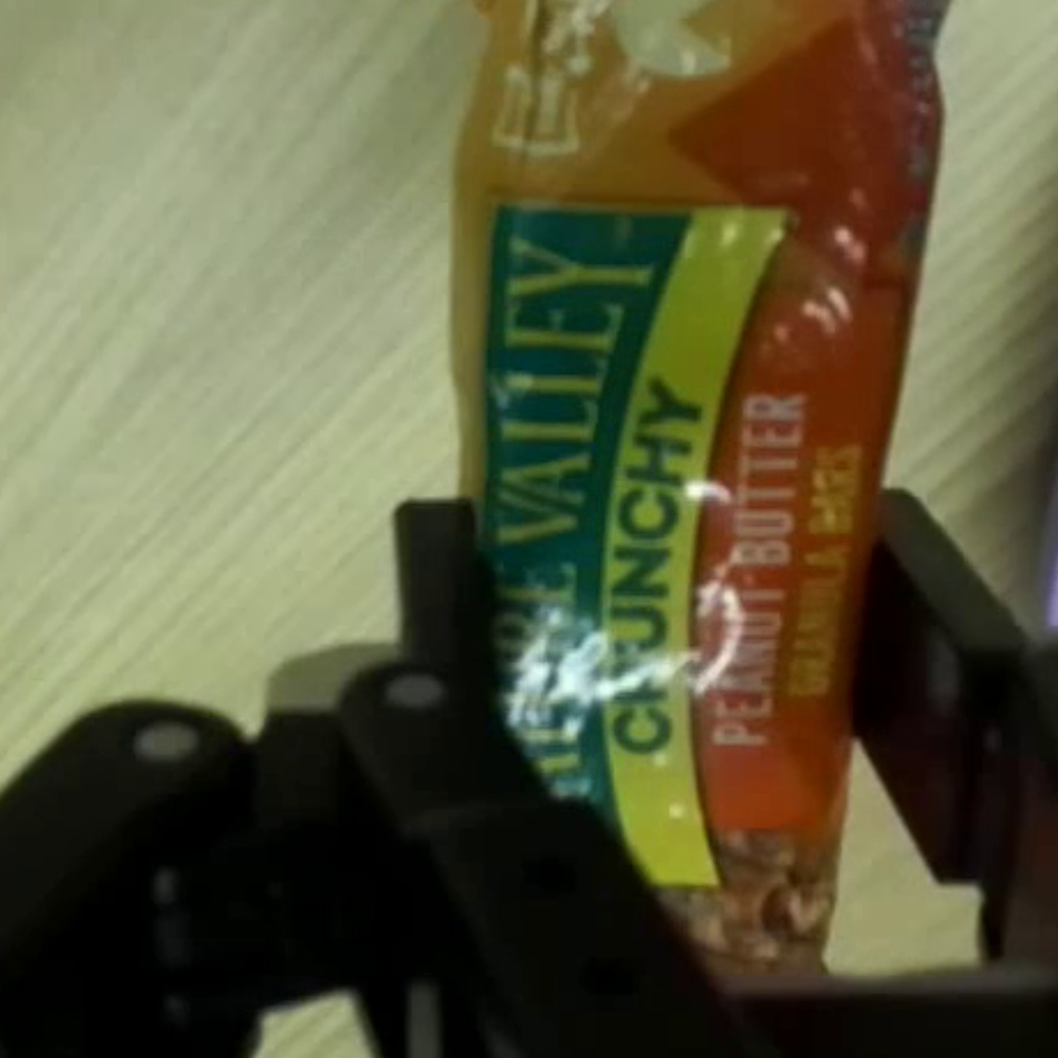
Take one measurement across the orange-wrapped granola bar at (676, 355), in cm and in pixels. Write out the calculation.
Real size ~ 3.9 cm
Endpoints: (452, 317), (898, 393)
Size in pixels = sqrt((898 - 452)**2 + (393 - 317)**2) = 452 px
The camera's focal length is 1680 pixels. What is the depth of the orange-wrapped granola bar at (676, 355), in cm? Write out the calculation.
Depth = focal length * real size / size in pixels = 1680 * 3.9 / 452 = 14.5 cm
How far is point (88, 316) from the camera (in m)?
0.29
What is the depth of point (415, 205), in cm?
28.0
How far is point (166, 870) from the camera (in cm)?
11.3
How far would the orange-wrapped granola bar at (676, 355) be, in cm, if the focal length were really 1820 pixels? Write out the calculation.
Depth = focal length * real size / size in pixels = 1820 * 3.9 / 452 = 15.7 cm
